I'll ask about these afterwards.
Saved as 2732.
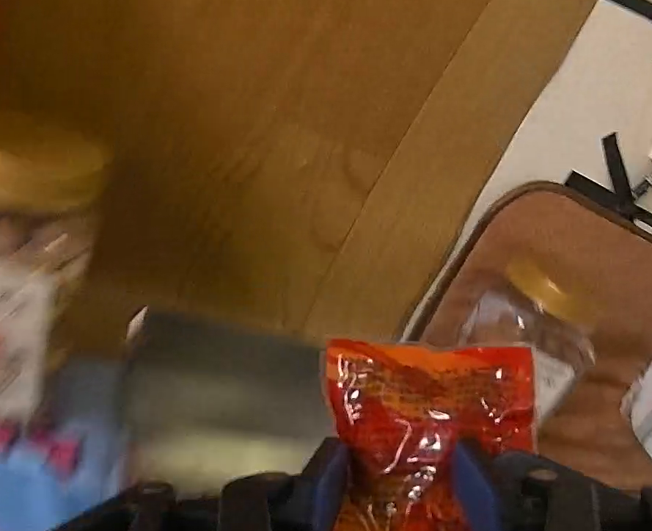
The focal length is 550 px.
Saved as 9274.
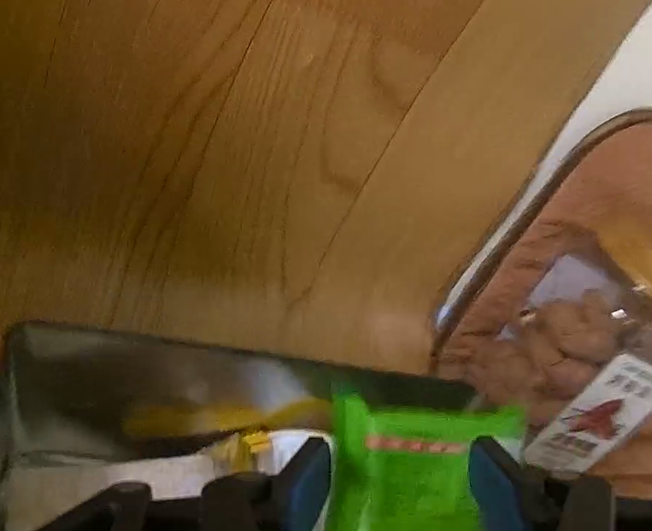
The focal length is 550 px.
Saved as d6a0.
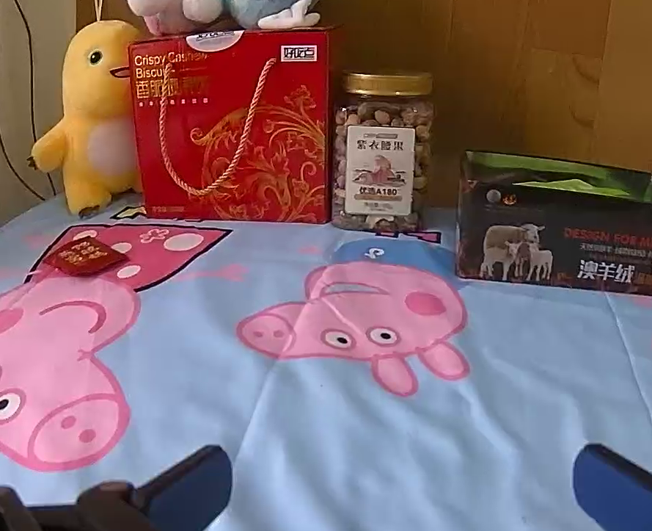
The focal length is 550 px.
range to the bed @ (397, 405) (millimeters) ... 301
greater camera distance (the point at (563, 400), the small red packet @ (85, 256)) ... small red packet @ (85, 256)
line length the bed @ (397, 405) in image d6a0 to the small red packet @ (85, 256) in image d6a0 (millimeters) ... 332
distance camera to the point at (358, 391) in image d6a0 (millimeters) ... 313
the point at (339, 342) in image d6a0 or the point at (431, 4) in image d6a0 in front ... point at (339, 342) in image d6a0
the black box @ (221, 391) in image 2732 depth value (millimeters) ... 262
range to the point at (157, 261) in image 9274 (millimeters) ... 289
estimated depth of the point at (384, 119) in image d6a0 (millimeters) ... 494
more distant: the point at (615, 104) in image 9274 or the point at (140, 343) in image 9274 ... point at (615, 104) in image 9274
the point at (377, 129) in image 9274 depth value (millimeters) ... 267
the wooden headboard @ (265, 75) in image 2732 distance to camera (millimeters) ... 347
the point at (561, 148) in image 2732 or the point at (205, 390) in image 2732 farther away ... point at (561, 148) in image 2732
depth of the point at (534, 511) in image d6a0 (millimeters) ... 227
